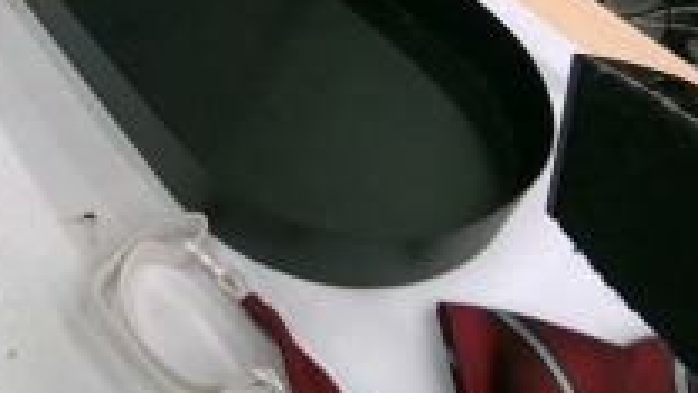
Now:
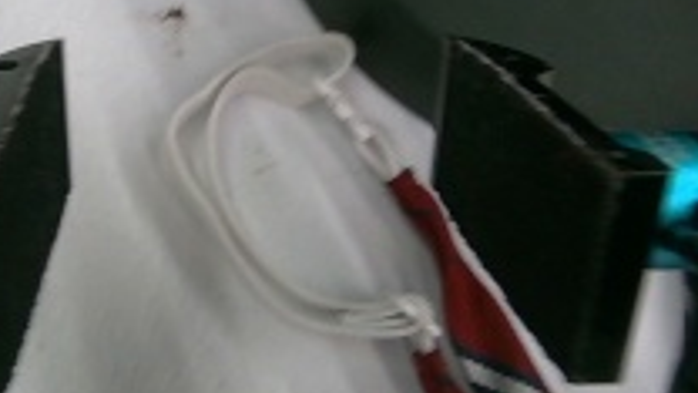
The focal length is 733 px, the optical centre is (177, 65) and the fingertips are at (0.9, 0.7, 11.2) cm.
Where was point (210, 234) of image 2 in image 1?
[128, 353]
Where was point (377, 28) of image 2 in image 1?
[221, 208]
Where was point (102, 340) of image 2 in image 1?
out of view
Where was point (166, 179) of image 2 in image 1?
[95, 325]
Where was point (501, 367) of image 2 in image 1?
out of view
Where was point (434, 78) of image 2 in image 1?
[259, 230]
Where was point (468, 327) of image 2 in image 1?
[305, 387]
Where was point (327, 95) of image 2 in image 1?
[194, 252]
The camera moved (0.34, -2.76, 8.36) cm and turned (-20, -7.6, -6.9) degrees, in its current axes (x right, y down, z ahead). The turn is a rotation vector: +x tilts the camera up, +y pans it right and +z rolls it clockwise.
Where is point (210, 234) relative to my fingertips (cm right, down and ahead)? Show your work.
Match in image 1: (128, 353)
Lens distortion: small
Without the rotation = (128, 353) rotated by (20, 7.6, 6.9) degrees = (209, 82)
Shift in y = 82 − 234 = -152 px
Pixels from centre = 82 − 65 = 17 px
Depth = (focal length × move down − pixels from centre × move ahead) / shift = (733 × (-2.76) − 17 × 8.36) / (-152) = (-2023.08 − 142.12) / (-152) = -2165.2 / (-152) = 14.2 cm
Right of the camera = (x − centre x) × depth / focal length = (210 − 177) × 14.2 / 733 = 0.6 cm
Down from the camera = (y − centre y) × depth / focal length = (234 − 65) × 14.2 / 733 = 3.3 cm
From the fingertips = (right, down, depth) − fingertips = (0.6, 3.3, 14.2) − (0.9, 0.7, 11.2) = (-0.3, 2.6, 3.0) cm
Is that point where the fingertips would close? no
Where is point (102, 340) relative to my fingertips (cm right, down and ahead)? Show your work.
Match in image 1: out of view, so can't triangulate
Estimated depth ≈ 14.1 cm
Right of the camera = (x − centre x) × depth / focal length = (102 − 177) × 14.1 / 733 = -1.4 cm
Down from the camera = (y − centre y) × depth / focal length = (340 − 65) × 14.1 / 733 = 5.3 cm
From the fingertips = (right, down, depth) − fingertips = (-1.4, 5.3, 14.1) − (0.9, 0.7, 11.2) = (-2.3, 4.6, 2.9) cm
Is that point where the fingertips would close? no
